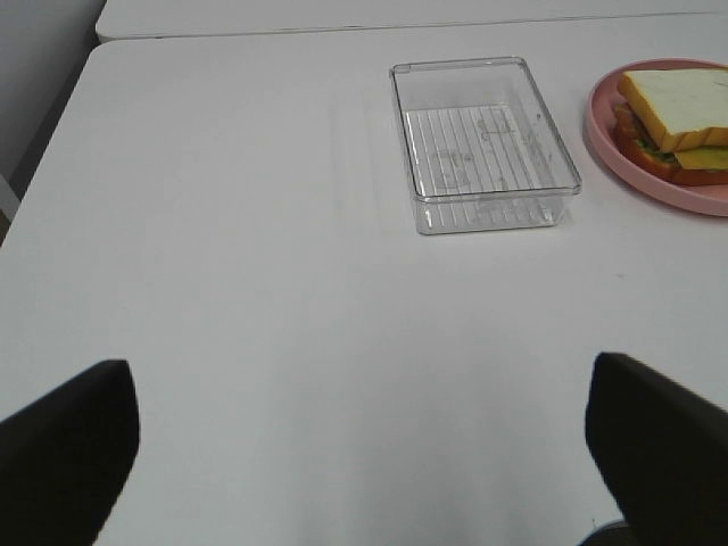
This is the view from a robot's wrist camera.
Prompt: From the tips of the fingers, how far forward along the approach axis is the plate at pixel (706, 199)? Measure in centimeters.
Response: about 33.7 centimeters

Prompt: What is the lateral distance, with direction, from the gripper tips to the plate at pixel (706, 199)? Measure in centimeters.
Response: 28.4 centimeters to the right

